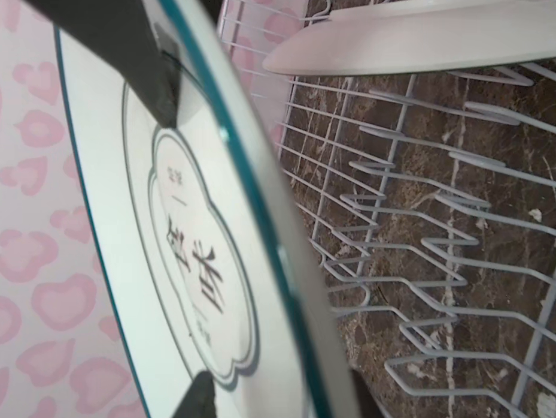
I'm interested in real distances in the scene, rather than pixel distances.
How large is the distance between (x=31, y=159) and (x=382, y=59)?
0.45m

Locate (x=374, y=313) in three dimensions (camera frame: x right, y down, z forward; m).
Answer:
(0.089, 0.088, 0.387)

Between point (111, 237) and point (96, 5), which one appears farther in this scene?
point (111, 237)

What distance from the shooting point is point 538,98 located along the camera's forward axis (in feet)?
0.87

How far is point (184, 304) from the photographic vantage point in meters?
0.16

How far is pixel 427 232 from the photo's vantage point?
34.0 centimetres

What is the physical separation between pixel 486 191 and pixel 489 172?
0.51 inches

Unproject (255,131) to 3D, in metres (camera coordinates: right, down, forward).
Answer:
(-0.004, -0.012, 0.064)

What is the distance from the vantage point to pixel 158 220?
16.2 centimetres

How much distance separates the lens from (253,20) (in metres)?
0.54

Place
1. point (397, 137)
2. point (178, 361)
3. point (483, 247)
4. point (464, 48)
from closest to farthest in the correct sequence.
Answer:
point (464, 48) < point (178, 361) < point (483, 247) < point (397, 137)

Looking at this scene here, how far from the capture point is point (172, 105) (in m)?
0.11

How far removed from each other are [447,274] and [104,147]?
10.41 inches

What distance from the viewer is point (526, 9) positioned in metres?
0.16

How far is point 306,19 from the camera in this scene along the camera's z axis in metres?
0.52

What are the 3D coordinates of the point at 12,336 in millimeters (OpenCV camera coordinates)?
(-322, 141, 505)

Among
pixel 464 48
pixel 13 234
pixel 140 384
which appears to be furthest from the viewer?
pixel 13 234

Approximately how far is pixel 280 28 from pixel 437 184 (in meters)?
0.34

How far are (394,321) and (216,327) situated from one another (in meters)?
0.27

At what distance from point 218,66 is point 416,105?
1.069 ft

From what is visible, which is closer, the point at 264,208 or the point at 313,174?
the point at 264,208

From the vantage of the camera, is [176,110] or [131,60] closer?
[131,60]

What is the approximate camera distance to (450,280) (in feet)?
1.04
